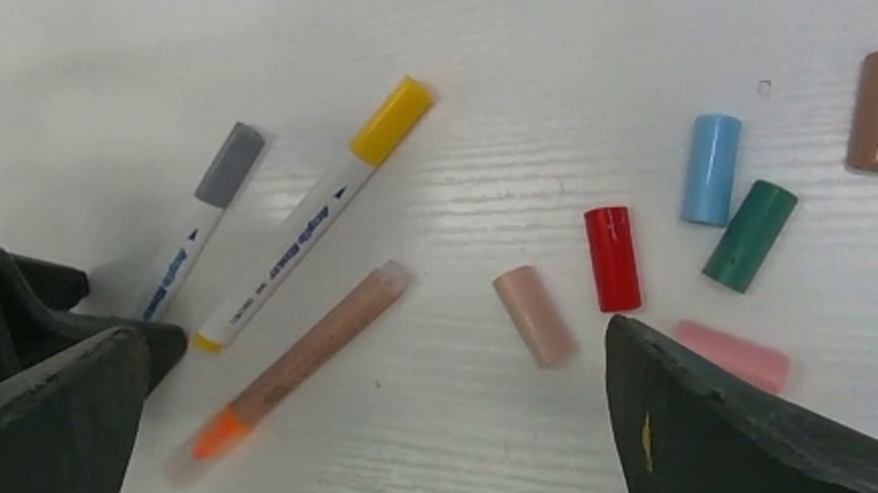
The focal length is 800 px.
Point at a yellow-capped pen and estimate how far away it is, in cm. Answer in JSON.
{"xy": [411, 101], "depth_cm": 25.6}
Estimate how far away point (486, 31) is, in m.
0.254
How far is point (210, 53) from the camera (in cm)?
29.7
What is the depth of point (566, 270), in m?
0.241
